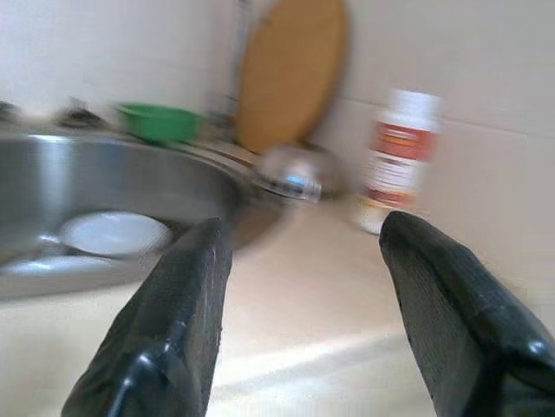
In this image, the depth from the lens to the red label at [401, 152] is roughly 32cm.
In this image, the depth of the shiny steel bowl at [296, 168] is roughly 43cm.
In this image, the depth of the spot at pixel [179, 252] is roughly 7cm.
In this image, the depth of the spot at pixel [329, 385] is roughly 20cm.
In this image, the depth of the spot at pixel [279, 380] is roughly 18cm.
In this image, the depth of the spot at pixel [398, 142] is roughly 32cm.
